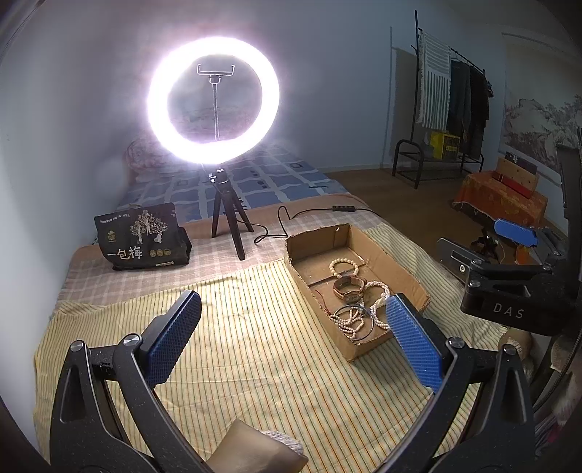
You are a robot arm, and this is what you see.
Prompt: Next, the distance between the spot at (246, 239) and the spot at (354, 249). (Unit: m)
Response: That's roughly 0.265m.

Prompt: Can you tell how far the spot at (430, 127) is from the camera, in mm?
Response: The depth is 1598mm.

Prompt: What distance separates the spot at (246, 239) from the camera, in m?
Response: The depth is 0.558m.

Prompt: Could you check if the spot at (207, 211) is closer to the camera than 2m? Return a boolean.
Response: true

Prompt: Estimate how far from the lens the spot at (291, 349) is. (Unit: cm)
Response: 30.8cm, roughly.

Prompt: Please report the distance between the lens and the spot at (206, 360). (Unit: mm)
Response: Close to 285mm.

